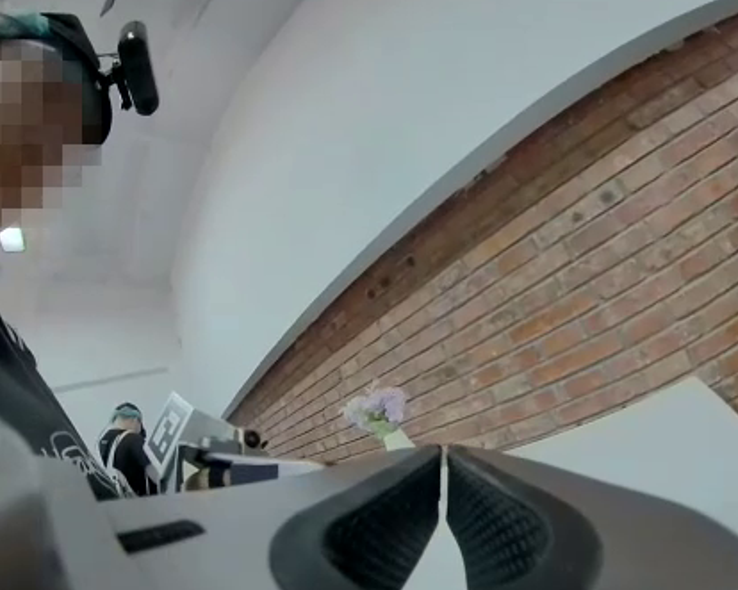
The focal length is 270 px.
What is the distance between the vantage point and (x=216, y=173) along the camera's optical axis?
1773 mm

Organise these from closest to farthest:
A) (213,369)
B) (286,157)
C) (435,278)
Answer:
(435,278)
(286,157)
(213,369)

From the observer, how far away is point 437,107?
23.61 inches

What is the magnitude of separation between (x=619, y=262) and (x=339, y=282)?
31.41 inches

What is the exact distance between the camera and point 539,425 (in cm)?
55.3

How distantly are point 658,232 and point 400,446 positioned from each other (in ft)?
2.595

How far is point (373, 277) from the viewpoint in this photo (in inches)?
37.34

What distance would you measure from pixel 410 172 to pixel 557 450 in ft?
2.555

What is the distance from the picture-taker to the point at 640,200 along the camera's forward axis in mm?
387

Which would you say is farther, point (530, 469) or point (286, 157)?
point (286, 157)

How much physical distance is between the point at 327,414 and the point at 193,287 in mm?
1735

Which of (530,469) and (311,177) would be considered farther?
(311,177)

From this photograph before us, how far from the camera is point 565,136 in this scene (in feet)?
1.633

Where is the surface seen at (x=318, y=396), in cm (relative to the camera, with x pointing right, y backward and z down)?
(-24.9, -123.1, 46.6)

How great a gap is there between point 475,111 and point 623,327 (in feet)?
1.993

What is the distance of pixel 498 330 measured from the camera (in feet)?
2.093

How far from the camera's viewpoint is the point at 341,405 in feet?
3.659

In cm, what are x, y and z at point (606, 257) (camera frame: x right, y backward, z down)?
(51.8, -44.6, -9.6)

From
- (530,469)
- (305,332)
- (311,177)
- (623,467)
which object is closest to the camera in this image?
(530,469)

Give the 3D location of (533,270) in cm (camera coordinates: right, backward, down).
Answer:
(39.5, -57.1, -6.7)

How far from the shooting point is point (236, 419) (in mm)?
2162

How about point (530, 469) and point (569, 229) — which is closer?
point (530, 469)

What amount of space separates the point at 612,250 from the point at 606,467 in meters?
0.463
